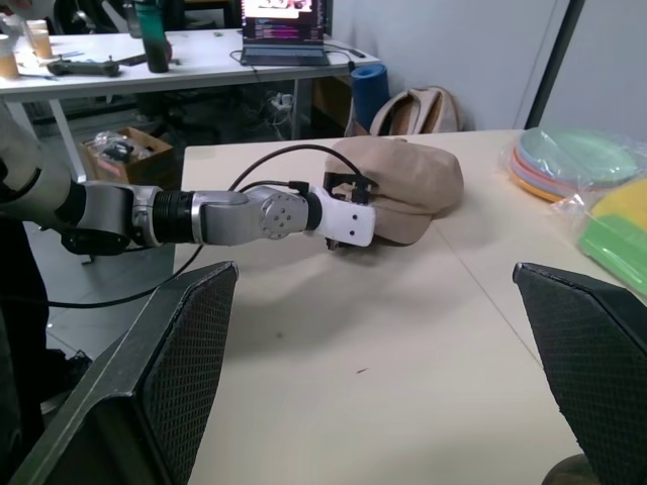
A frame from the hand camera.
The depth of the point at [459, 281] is 20 in.
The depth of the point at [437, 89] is 42 in.
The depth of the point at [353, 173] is 21 in.
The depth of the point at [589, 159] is 26 in.
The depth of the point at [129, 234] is 15 in.
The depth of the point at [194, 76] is 42 in.
